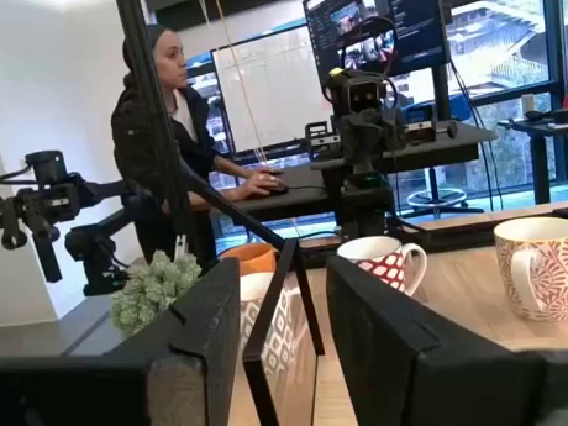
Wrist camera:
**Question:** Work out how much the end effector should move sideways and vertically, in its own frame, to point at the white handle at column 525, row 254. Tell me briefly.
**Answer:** Go 12 inches to the right and 6 inches down.

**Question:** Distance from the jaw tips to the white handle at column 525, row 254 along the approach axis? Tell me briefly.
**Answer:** The white handle at column 525, row 254: 12 inches.

